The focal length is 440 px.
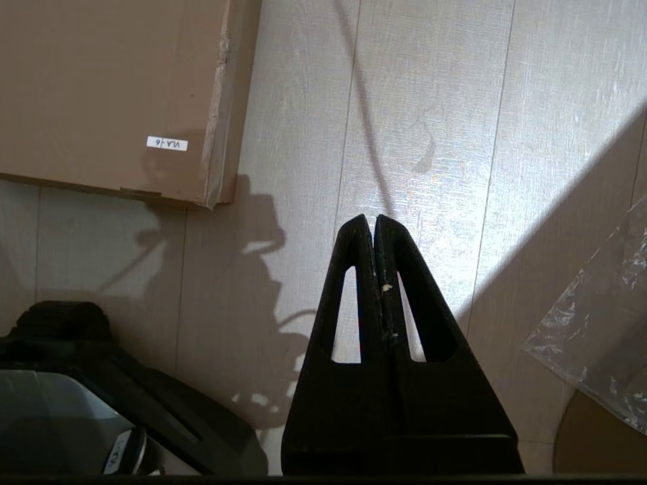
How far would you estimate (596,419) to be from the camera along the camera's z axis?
594 mm

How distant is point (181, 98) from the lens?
1.420 feet

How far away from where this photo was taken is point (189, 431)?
0.476m

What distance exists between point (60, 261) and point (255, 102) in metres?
0.343

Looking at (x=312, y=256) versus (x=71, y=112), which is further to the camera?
(x=312, y=256)

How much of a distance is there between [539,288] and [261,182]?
405 mm

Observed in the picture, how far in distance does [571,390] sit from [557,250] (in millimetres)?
202

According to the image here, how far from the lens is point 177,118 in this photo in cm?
43.3

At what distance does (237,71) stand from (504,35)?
0.344m

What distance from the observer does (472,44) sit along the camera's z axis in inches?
21.88

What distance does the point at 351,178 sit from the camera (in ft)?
1.901

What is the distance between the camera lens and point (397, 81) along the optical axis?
0.564 m

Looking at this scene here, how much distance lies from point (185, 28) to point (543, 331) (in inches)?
22.72

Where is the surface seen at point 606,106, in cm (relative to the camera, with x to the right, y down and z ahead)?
(37.4, -18.0, 56.0)

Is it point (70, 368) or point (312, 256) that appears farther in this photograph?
point (312, 256)

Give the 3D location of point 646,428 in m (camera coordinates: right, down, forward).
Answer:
(0.435, 0.250, 0.567)

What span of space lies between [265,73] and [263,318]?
0.328 m

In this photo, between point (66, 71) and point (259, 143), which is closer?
point (66, 71)

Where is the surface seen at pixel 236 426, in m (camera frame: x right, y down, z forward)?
(-0.116, 0.246, 0.582)

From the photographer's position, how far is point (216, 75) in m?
0.432

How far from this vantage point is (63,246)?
60.0 centimetres
